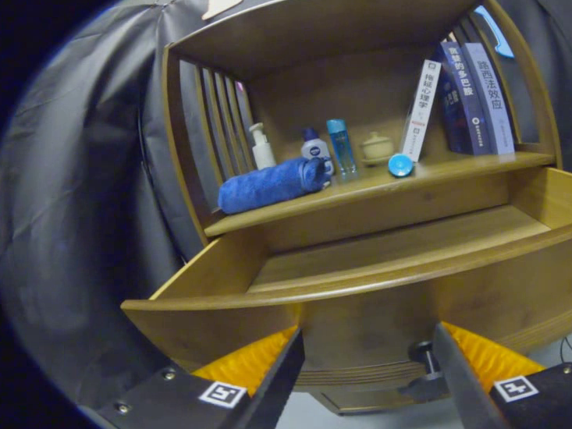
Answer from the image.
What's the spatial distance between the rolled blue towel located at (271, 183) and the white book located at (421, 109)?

0.313 m

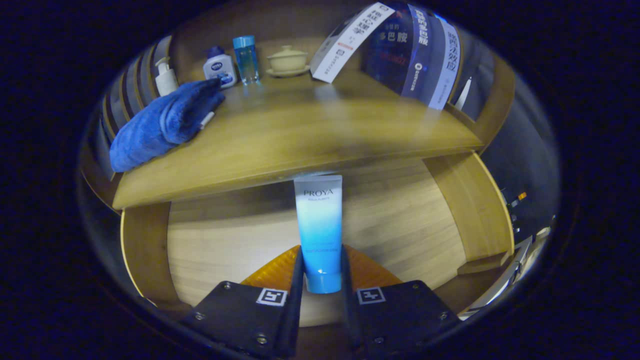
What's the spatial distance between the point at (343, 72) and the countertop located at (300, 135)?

0.270 m

